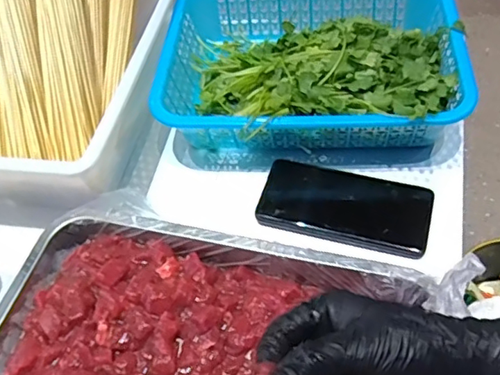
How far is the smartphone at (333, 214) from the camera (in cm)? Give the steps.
Edge pixels: (261, 191), (430, 226)
Physical size across the view ≈ 16.5 cm
Size in pixels = sqrt((430 - 261)^2 + (226 - 191)^2) = 173 px
Focal length ≈ 540 px
Depth = focal length * physical size / size in pixels = 540 * 16.5 / 173 = 51.5 cm
